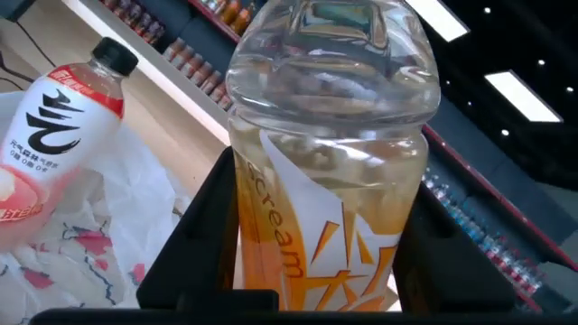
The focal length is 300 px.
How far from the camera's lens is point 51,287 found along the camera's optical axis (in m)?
0.270

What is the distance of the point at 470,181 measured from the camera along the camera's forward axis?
1.759 metres

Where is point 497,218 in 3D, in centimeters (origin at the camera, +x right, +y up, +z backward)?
(122.1, -31.9, -174.0)

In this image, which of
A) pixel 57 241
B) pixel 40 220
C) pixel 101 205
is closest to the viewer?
pixel 40 220

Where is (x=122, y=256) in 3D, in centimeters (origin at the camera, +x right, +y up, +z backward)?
(-19.1, -10.8, -34.2)

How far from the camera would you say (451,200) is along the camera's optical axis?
65.67 inches

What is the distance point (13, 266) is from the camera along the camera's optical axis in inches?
10.33

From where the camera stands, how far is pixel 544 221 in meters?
2.144

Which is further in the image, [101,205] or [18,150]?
[101,205]

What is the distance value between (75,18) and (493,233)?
6.354 ft

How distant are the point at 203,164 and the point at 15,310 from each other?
0.339m

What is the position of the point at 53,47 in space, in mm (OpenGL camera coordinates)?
(-424, 210, -535)

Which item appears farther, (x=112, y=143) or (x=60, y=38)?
(x=60, y=38)

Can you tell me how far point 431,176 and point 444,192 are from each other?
0.440 ft

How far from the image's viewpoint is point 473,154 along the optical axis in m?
2.055

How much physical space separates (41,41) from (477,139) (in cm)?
231.1

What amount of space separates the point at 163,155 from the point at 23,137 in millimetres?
327

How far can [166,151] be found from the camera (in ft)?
1.806

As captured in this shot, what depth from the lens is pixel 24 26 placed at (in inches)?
20.81

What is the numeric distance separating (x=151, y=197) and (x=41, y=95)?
192mm

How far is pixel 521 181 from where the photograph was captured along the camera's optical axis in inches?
82.46

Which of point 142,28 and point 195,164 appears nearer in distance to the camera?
point 195,164

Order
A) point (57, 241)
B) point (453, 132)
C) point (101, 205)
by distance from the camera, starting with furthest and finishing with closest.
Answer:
point (453, 132) > point (101, 205) > point (57, 241)
